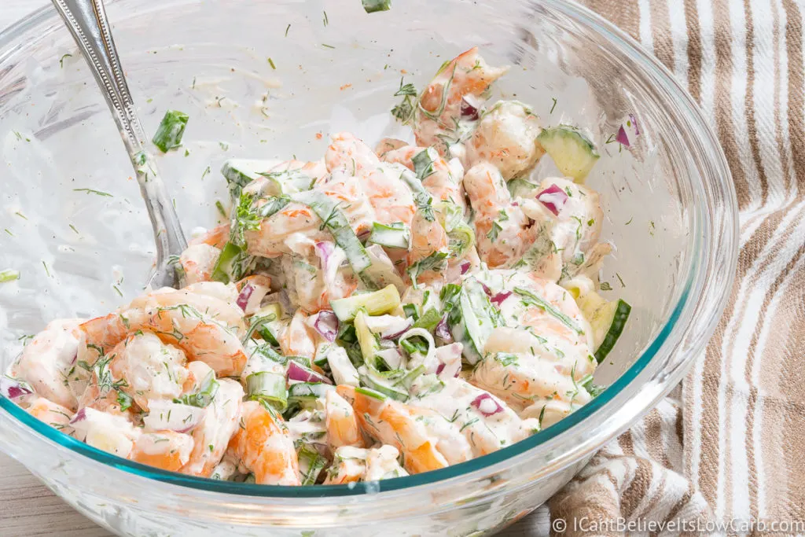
The estimated length of the cooked shrimp located at (178, 327) is 0.05 m.
From the viewpoint of this photo, the cucumber chunk with peel located at (604, 321) is 0.42 m away.
Measured from the camera, the cooked shrimp located at (178, 327) is 0.38 m away.
From the cucumber chunk with peel located at (604, 321) to the cooked shrimp located at (178, 327) it is 0.14 m.
